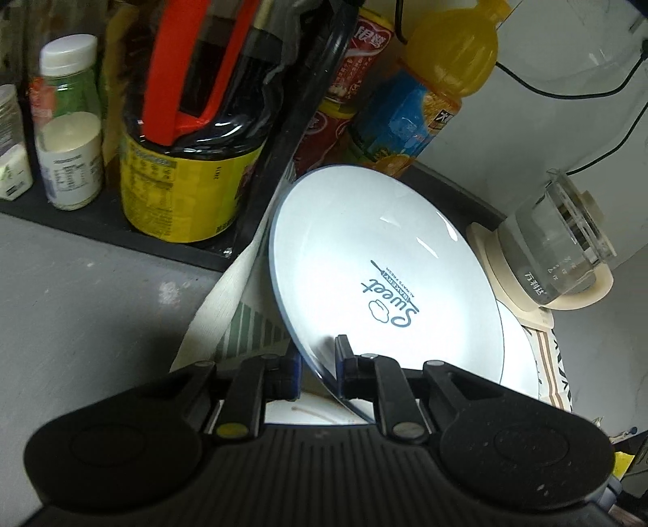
Estimate how far from the lens the dark sauce bottle at [193, 162] is. In centimeters, please. Use a full sentence.
Answer:
The dark sauce bottle at [193, 162] is at a depth of 14.4 centimetres.
Quick sanity check: the spot at [112, 277] more than 10 centimetres out from the camera? True or false?
Answer:
true
Compare the depth of the spot at [180, 128] and the spot at [474, 38]. Which is farther? Use a full sentence.
Answer:
Of the spot at [180, 128] and the spot at [474, 38], the more distant from the viewpoint is the spot at [474, 38].
Let me know the depth of the spot at [452, 335]. In centimeters, please. Use a full sentence.
Answer:
The spot at [452, 335] sits 21.0 centimetres from the camera.
Less than 30 centimetres from the camera: is that where the spot at [111, 288] is? True or false?
Answer:
true
How far back from the lens is the spot at [192, 118], in centimeters? Use a full sentence.
Answer:
The spot at [192, 118] has a depth from the camera of 13.5 centimetres.
